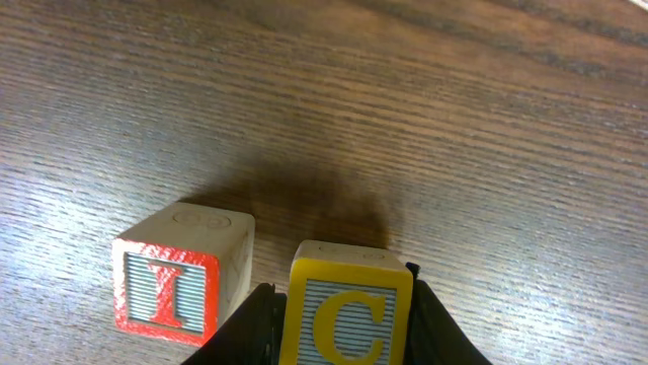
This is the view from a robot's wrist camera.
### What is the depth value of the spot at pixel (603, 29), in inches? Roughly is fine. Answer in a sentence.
The distance between the lens and the spot at pixel (603, 29) is 3 inches.

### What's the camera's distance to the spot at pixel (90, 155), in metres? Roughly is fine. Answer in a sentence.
The depth of the spot at pixel (90, 155) is 0.11 metres.

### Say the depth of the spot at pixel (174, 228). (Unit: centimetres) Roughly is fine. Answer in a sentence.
The spot at pixel (174, 228) has a depth from the camera of 9 centimetres.

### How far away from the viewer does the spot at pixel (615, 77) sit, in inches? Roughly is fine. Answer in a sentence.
Along the camera's viewing axis, the spot at pixel (615, 77) is 4 inches out.

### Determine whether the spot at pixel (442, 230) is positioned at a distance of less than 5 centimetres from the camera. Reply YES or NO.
NO

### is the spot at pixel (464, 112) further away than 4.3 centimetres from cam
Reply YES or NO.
YES

